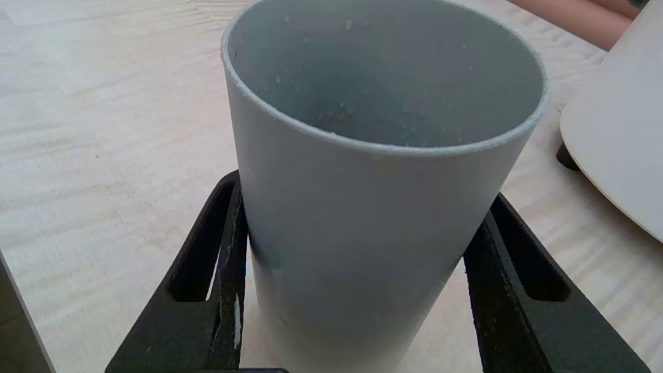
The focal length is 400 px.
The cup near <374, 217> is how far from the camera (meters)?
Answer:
0.076 m
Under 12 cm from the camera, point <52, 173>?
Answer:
no
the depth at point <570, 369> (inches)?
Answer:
2.7 in
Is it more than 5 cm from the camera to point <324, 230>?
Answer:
yes
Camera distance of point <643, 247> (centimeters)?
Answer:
24.8 cm
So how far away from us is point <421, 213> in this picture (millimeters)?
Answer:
76 mm
